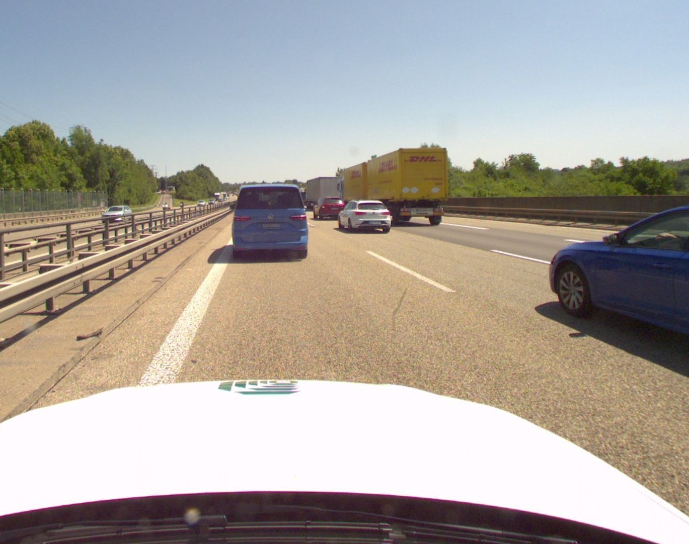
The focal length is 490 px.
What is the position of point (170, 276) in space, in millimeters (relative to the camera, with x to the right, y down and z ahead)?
(-3348, 118, 9053)

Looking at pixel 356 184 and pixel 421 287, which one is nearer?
pixel 421 287

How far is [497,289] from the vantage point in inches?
343

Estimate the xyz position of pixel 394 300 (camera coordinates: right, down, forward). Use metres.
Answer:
(0.67, 0.38, 7.47)

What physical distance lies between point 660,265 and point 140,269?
8.19m

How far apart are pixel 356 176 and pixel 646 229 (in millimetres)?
31807

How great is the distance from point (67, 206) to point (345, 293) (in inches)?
2383

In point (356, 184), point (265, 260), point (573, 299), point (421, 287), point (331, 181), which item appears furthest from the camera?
point (331, 181)

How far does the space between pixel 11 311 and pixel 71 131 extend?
80.6 metres

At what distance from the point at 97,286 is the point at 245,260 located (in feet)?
15.0

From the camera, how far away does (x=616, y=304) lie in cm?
621

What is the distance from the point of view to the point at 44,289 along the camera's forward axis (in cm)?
478

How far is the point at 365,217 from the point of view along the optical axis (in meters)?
20.9

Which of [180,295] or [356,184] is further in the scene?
[356,184]

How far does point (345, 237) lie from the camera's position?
18700 mm

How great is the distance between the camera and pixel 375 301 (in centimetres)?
728

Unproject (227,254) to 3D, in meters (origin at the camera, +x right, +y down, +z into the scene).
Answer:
(-3.15, -0.43, 12.83)

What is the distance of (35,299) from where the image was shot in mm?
4564

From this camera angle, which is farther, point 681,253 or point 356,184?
point 356,184

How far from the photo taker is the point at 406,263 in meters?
11.5

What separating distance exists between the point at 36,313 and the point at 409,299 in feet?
16.4

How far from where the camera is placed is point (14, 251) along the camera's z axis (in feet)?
29.2

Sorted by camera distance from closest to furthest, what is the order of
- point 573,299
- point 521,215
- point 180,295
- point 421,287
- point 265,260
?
point 573,299
point 180,295
point 421,287
point 265,260
point 521,215
